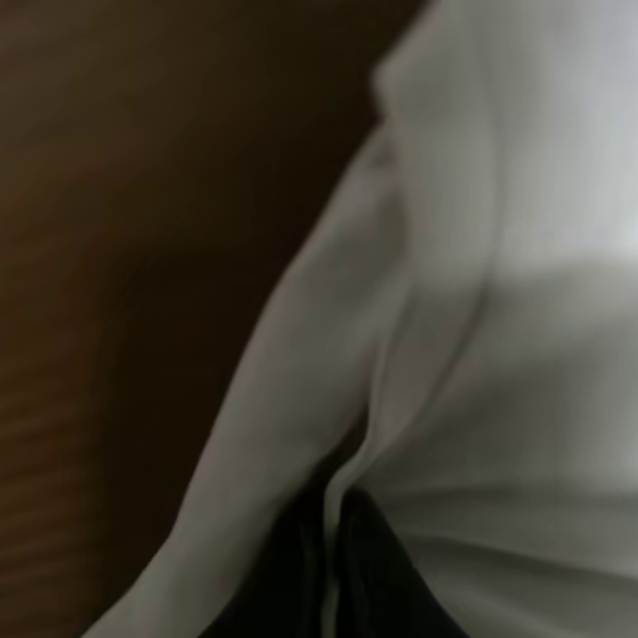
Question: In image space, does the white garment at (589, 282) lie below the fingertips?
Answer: No.

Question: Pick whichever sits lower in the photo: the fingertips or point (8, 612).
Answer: Point (8, 612).

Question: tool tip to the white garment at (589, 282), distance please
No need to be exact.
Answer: 2 in.

